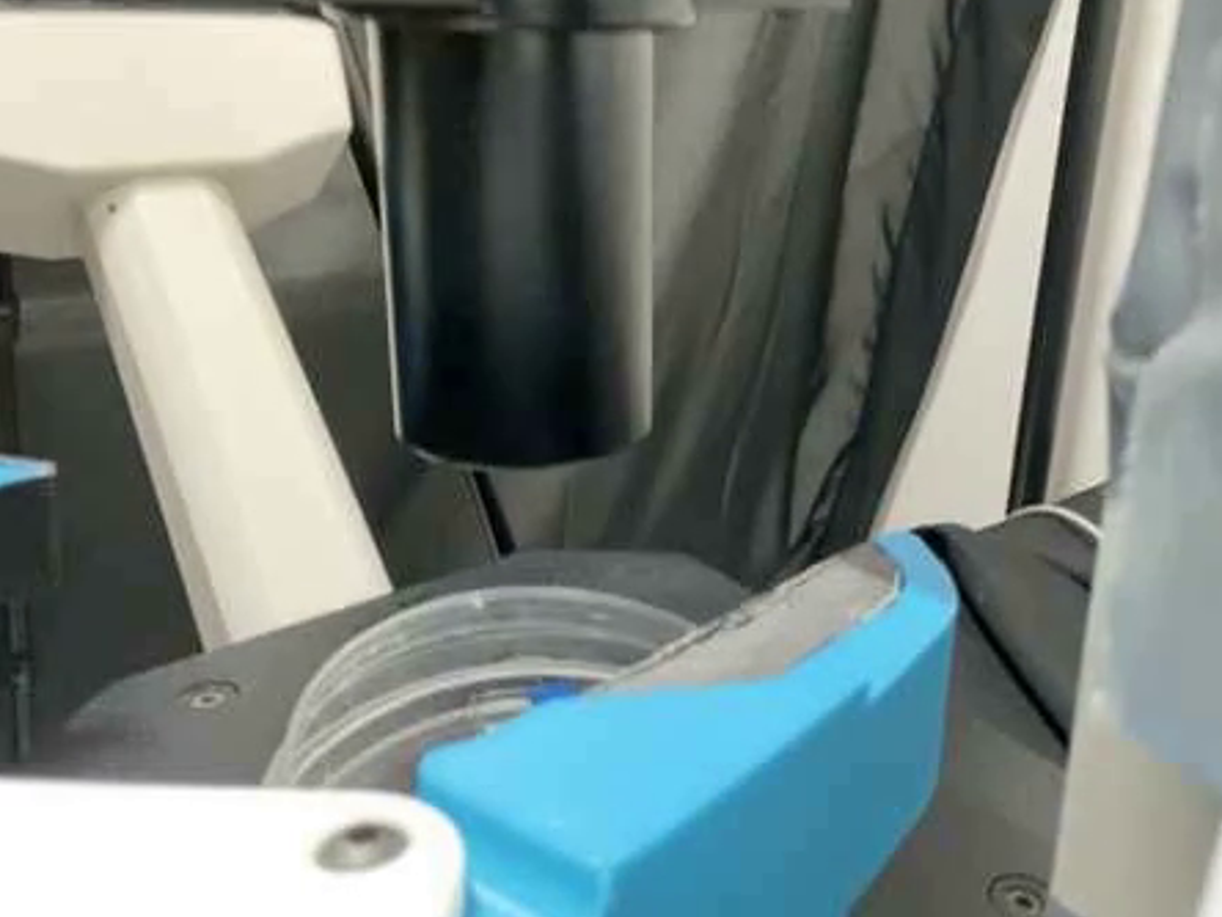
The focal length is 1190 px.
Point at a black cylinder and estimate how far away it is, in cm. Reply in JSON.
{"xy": [516, 128], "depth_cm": 18.7}
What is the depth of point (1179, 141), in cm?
9.3
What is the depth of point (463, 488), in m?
1.09
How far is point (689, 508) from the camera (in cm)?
122.6
